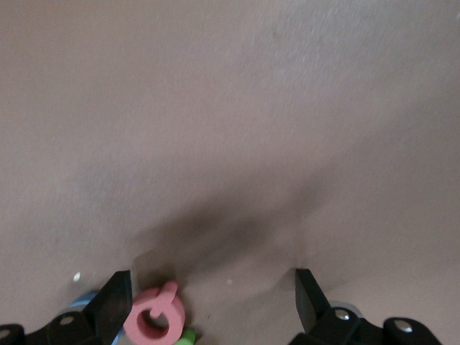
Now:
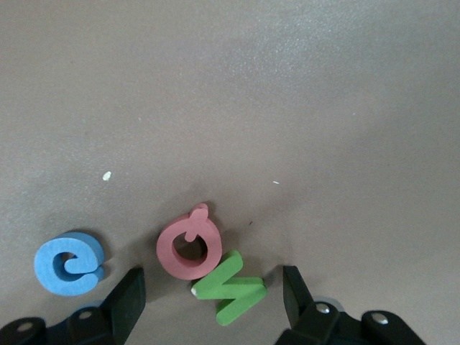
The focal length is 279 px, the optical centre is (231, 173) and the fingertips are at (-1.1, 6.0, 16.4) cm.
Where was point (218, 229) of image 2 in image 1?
[182, 308]
